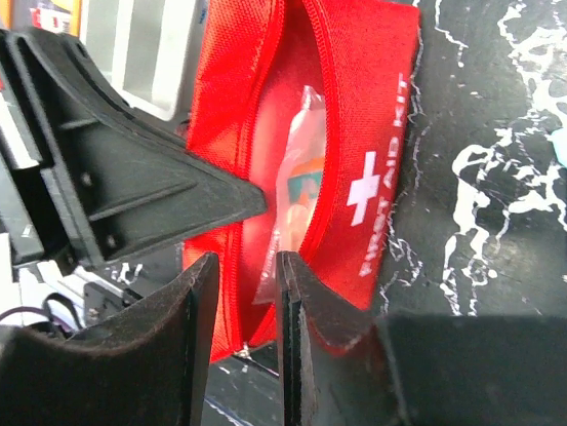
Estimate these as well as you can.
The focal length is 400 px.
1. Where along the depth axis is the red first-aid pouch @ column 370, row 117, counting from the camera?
19.2 cm
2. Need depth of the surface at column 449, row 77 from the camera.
23.1 cm
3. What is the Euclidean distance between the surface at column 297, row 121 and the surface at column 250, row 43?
4.3 cm
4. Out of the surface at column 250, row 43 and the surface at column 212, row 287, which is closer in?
The surface at column 212, row 287
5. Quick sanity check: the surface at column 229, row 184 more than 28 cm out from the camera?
No
